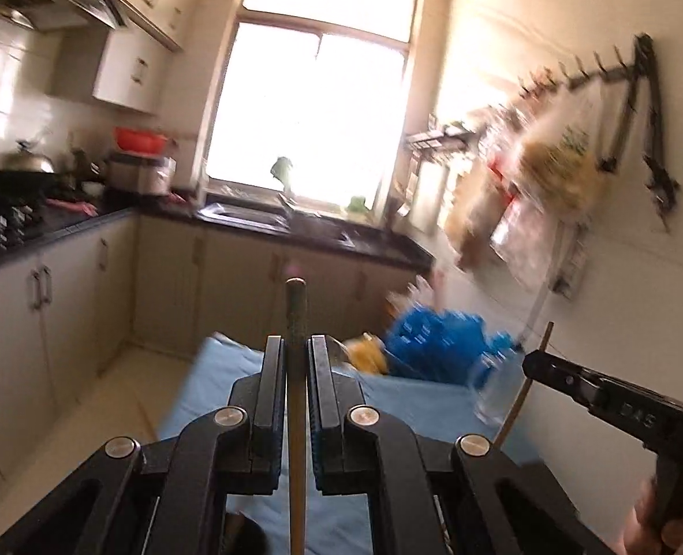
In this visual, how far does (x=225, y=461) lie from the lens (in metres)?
0.07

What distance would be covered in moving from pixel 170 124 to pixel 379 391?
6.445 feet

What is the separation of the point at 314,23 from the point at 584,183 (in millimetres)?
1955

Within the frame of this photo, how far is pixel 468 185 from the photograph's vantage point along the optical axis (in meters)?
1.26

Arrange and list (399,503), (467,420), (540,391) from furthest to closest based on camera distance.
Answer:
1. (540,391)
2. (467,420)
3. (399,503)

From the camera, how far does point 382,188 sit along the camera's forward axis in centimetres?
211.4

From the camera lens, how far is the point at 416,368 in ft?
3.31

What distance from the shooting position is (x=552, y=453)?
2.200 feet

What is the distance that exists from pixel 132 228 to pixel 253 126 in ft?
3.34

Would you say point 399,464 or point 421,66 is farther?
point 421,66

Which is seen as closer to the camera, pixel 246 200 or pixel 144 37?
pixel 144 37

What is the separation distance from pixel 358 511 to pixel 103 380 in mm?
1457

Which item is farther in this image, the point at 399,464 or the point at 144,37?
the point at 144,37

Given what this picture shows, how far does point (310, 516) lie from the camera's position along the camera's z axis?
0.38m

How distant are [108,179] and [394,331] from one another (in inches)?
57.37

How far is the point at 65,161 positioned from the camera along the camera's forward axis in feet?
4.43

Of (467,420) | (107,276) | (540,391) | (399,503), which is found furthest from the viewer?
(107,276)

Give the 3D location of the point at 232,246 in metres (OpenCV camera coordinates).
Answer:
(-0.499, -0.139, 1.569)

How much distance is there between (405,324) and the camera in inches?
43.50

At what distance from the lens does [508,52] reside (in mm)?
1089

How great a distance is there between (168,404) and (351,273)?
1.03 m

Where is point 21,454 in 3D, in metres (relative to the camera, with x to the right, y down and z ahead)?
(-1.025, 0.628, 0.700)

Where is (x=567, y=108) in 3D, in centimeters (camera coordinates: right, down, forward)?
(55.6, -38.2, 65.1)
